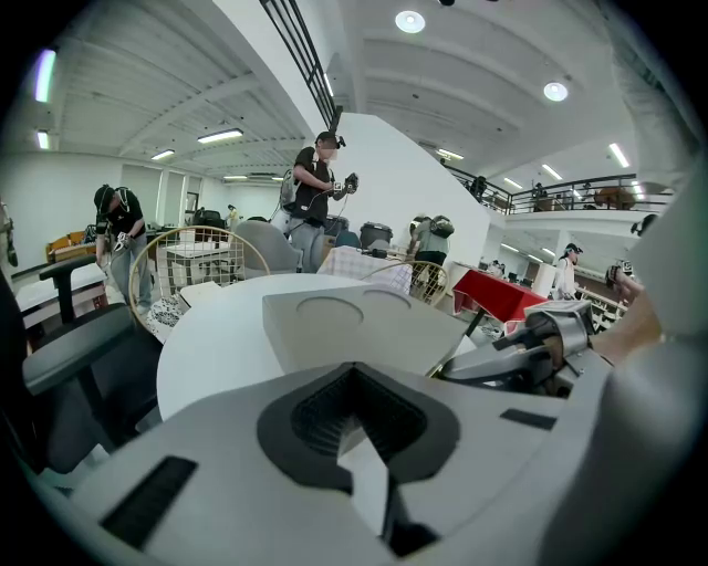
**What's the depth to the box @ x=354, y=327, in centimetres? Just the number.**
17.3

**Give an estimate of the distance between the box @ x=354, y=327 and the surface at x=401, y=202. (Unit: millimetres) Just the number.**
3701

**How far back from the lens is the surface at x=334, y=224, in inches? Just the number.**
111.0

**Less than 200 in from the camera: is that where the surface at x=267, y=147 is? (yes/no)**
Yes.

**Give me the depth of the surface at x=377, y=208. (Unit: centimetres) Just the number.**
332.6

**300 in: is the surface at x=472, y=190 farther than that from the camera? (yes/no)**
No.

